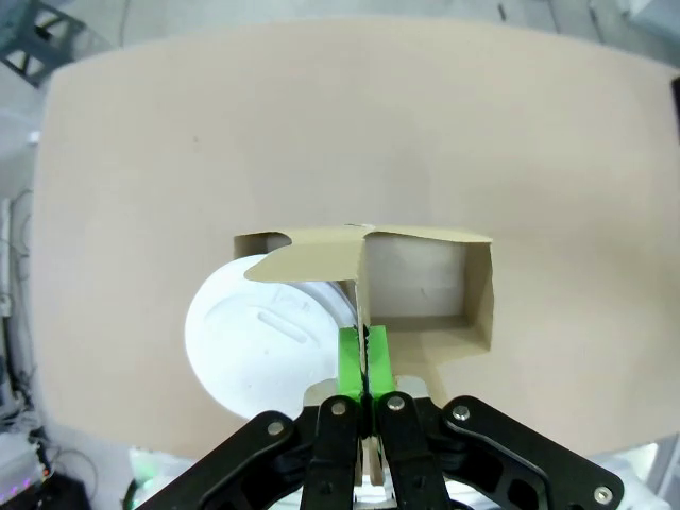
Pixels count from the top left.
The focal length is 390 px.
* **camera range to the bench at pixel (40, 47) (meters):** 1.29
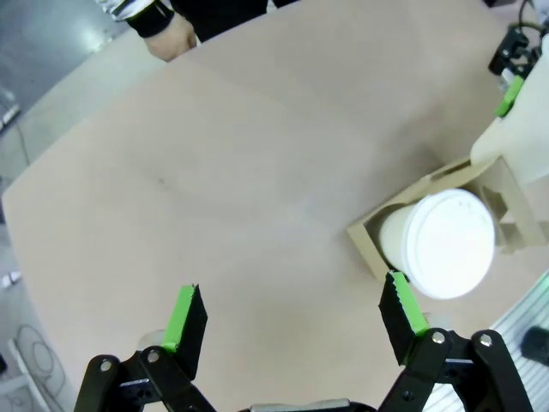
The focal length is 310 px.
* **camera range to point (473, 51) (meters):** 0.42
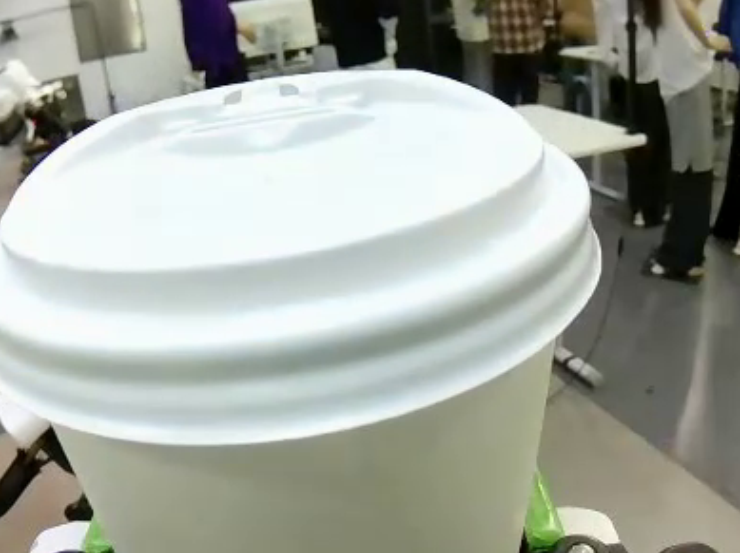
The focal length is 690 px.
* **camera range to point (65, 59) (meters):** 5.69
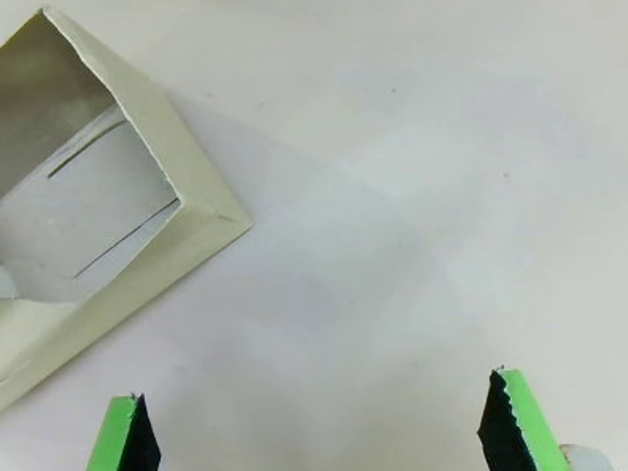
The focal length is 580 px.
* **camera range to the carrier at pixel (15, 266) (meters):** 0.25
